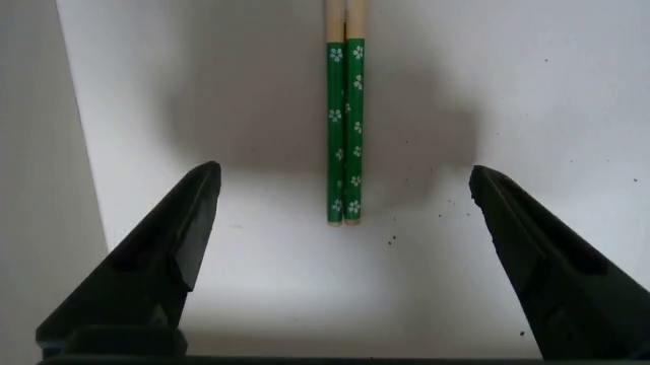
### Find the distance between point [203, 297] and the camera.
0.168 m.

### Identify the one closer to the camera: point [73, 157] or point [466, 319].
Point [73, 157].

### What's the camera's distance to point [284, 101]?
0.133 m.

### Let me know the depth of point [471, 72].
0.126 m.

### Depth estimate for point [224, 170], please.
0.143 m.

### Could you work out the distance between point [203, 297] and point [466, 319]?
0.134 m.

